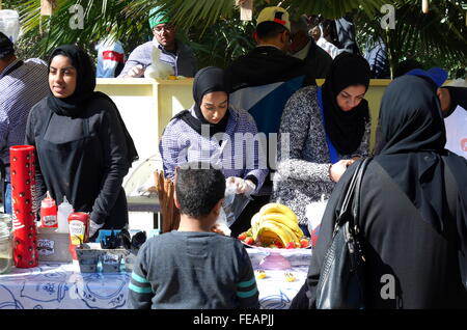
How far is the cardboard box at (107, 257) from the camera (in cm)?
570.0
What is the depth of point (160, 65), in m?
9.69
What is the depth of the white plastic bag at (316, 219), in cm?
592.2
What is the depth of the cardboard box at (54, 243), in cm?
599.3
